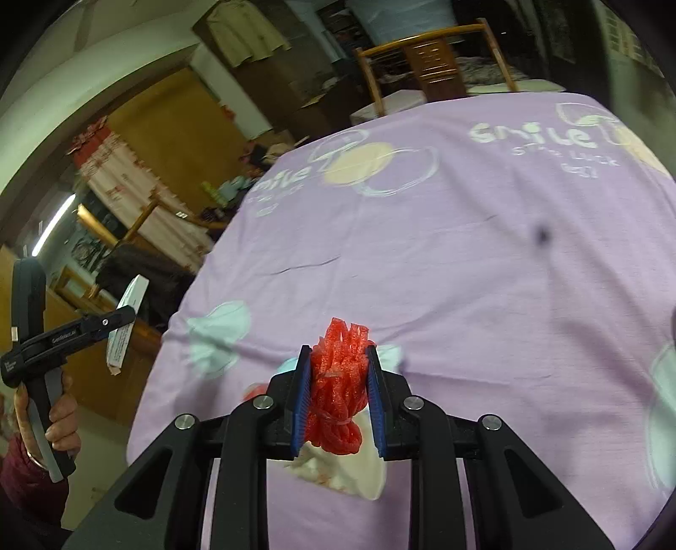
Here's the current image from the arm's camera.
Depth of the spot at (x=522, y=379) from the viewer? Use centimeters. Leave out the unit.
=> 15.1
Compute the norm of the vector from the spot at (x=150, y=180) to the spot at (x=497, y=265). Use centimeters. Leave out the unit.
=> 205.4
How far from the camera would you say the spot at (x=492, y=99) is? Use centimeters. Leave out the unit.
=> 37.9
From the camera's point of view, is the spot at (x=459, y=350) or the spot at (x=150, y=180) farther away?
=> spot at (x=150, y=180)
